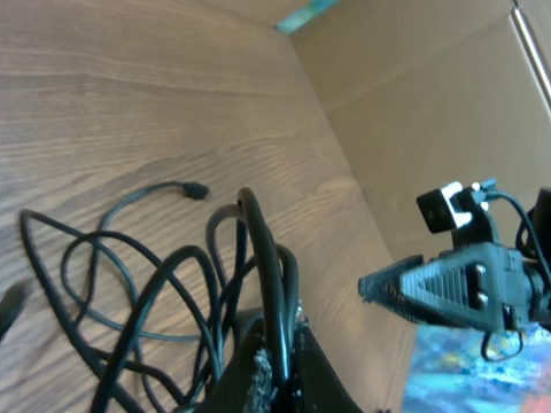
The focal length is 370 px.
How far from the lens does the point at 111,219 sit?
0.343m

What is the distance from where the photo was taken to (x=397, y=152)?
2.879 ft

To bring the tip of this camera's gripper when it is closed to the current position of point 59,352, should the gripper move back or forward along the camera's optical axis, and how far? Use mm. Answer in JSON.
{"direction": "forward", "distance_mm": 174}

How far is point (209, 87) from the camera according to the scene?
1.806 feet

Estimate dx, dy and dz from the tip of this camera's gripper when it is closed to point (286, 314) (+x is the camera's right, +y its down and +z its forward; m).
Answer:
(0.000, -0.010, -0.012)

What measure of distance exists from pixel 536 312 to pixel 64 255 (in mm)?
378

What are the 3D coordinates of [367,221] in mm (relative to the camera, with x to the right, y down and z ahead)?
(222, 37, 890)

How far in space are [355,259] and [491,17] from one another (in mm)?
561

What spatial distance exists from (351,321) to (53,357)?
0.484 metres

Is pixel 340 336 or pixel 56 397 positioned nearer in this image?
pixel 56 397

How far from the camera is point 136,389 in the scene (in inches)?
11.91

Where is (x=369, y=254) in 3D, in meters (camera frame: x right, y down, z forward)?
(0.208, 0.106, 0.821)

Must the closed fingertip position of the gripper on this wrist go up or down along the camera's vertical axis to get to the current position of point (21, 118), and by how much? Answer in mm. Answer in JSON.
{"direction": "up", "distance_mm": 106}

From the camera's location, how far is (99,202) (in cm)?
33.9

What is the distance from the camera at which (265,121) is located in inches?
25.93

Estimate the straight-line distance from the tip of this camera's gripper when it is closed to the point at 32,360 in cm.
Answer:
24.0

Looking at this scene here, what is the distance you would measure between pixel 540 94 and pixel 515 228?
285 mm

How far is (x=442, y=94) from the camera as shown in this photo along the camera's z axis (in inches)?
31.69

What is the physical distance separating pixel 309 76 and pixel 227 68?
0.365 meters

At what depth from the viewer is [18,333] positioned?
10.01 inches

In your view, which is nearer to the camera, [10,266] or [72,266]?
[10,266]

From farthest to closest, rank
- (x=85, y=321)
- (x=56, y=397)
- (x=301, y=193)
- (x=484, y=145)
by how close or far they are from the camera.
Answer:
(x=484, y=145), (x=301, y=193), (x=85, y=321), (x=56, y=397)

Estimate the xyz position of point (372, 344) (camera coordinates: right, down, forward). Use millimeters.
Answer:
(178, 253, 676)

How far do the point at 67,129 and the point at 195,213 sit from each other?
155 millimetres

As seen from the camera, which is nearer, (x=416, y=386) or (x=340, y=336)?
(x=340, y=336)

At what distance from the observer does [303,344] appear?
0.076 meters

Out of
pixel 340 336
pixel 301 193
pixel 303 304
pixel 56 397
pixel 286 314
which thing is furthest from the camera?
pixel 301 193
